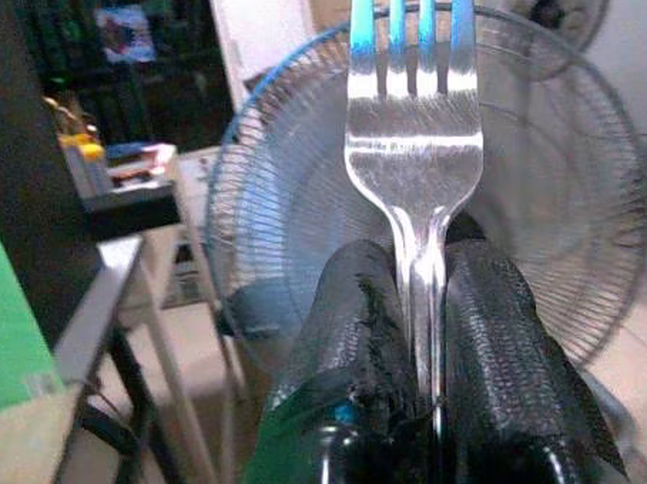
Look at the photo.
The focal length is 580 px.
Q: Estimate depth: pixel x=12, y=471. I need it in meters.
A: Somewhere near 0.406m.
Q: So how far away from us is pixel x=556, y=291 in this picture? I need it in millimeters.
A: That's 508mm.
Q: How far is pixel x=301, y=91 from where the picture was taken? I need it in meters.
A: Close to 0.484m.
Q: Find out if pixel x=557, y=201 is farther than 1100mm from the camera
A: No.
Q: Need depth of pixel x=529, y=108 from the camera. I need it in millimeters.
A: I'd say 477mm.
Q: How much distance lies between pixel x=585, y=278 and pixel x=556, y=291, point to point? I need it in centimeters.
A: Just about 2.7cm.
